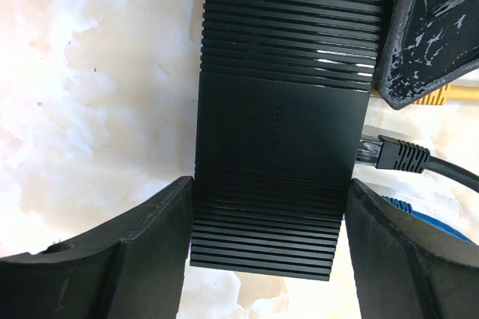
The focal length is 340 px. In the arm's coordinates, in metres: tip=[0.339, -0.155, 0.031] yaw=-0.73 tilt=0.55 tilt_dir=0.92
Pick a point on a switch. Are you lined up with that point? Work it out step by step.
Switch: at (283, 129)
Spot straight below the gripper: (268, 187)
Gap right in the image: about 0.007 m
Gap up in the image: about 0.030 m
Image right, in the arm's axes = (cos(yaw), sin(yaw)) = (cos(-0.73), sin(-0.73)) = (0.745, -0.667)
Image up, in the arm's axes = (-sin(yaw), cos(yaw)) = (0.667, 0.745)
Move = gap right * image right + gap up * image up = 0.007 * (0.745, -0.667) + 0.030 * (0.667, 0.745) = (0.025, 0.018) m
Target = tip + move = (0.339, -0.155) + (0.025, 0.018) = (0.364, -0.137) m
Length of the move = sqrt(0.025^2 + 0.018^2) = 0.031 m
Lined up (within 0.02 m)? 0.031 >= 0.02, so no
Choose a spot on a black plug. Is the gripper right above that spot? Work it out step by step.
Black plug: at (392, 153)
Spot straight below the gripper: (268, 187)
Gap right in the image: about 0.055 m
Gap up in the image: about 0.016 m
Image right, in the arm's axes = (cos(yaw), sin(yaw)) = (cos(-0.73), sin(-0.73)) = (0.745, -0.667)
Image up, in the arm's axes = (-sin(yaw), cos(yaw)) = (0.667, 0.745)
Move = gap right * image right + gap up * image up = 0.055 * (0.745, -0.667) + 0.016 * (0.667, 0.745) = (0.052, -0.025) m
Target = tip + move = (0.339, -0.155) + (0.052, -0.025) = (0.391, -0.180) m
Length of the move = sqrt(0.052^2 + (-0.025)^2) = 0.058 m
Lined up (within 0.02 m)? 0.058 >= 0.02, so no
